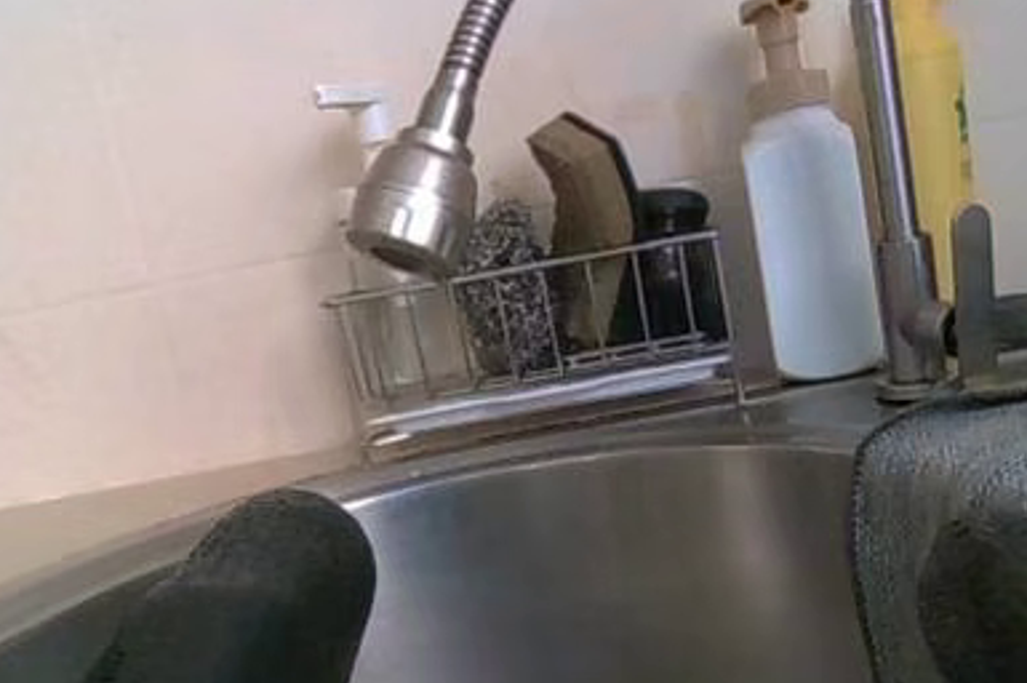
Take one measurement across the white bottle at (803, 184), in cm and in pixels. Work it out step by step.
Physical size ~ 5.5 cm
Opposite edges: (748, 193), (858, 176)
Size in pixels = sqrt((858 - 748)**2 + (193 - 176)**2) = 111 px
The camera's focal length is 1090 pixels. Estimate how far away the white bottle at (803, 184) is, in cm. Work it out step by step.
Depth = focal length * physical size / size in pixels = 1090 * 5.5 / 111 = 54.0 cm
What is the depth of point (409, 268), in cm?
37.4
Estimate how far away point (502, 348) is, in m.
0.581
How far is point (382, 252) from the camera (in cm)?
36.6
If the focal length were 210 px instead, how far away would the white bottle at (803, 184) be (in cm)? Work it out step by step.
Depth = focal length * physical size / size in pixels = 210 * 5.5 / 111 = 10.4 cm
